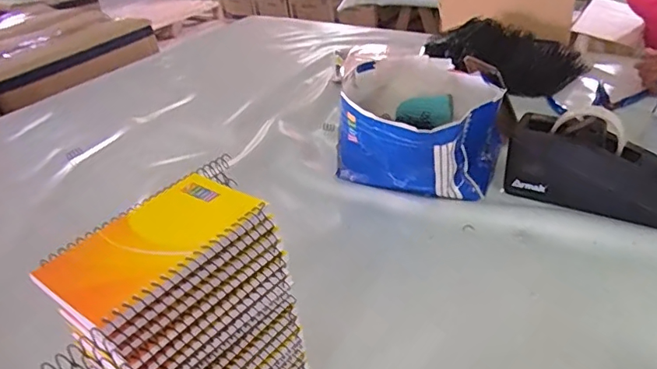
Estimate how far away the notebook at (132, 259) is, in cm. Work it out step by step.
Opposite edges: (65, 316), (250, 195)
Actual size ≈ 14.4 cm
Size in pixels = √((250 − 65)² + (316 − 195)²) = 221 px
Focal length ≈ 510 px
Distance from the camera = focal length × actual size / size in pixels = 510 × 14.4 / 221 = 33.2 cm
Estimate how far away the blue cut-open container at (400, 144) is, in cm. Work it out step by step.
Opposite edges: (337, 135), (501, 136)
Actual size ≈ 23.4 cm
Size in pixels = √((501 − 337)² + (136 − 135)²) = 164 px
Distance from the camera = focal length × actual size / size in pixels = 510 × 23.4 / 164 = 72.8 cm
